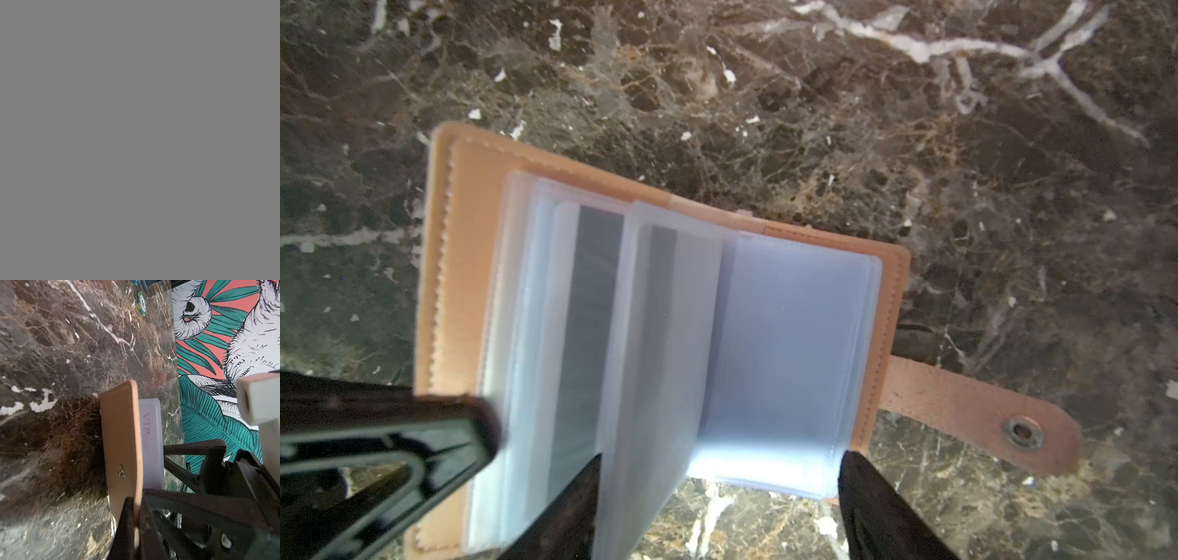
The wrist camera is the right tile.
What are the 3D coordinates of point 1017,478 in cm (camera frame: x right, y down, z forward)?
(12.0, 7.2, 12.8)

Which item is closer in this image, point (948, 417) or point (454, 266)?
point (454, 266)

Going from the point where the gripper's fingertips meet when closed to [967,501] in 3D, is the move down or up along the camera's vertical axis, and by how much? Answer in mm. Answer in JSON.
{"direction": "down", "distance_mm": 32}

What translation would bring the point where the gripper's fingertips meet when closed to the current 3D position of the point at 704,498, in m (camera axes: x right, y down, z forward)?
(-0.008, 0.038, 0.049)

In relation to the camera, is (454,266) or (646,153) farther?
(646,153)

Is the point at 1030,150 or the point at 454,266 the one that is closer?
the point at 454,266

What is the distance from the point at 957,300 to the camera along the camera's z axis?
0.417 ft

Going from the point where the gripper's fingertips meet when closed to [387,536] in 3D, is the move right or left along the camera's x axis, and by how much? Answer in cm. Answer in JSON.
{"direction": "left", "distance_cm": 7.7}

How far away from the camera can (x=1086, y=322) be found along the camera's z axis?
12.2 centimetres

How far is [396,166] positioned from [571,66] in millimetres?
98

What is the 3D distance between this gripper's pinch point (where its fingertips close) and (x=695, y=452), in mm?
45

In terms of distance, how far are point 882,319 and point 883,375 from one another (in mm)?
21

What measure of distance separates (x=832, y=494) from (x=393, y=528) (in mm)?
140

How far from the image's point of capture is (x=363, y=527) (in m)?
0.071

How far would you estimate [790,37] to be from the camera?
128 mm

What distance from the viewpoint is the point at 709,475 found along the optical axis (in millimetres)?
139

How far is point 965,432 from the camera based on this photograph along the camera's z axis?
0.126 metres

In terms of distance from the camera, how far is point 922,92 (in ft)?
0.408

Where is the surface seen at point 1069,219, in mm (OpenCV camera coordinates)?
(133, -26, 121)

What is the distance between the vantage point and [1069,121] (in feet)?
0.391

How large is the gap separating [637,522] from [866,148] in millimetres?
149

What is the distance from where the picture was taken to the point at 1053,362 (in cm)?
12.4

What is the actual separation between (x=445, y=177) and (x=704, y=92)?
9.7 cm

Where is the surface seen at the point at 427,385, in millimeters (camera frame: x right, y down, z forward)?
(-83, 24, 87)

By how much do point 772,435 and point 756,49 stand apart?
151 mm
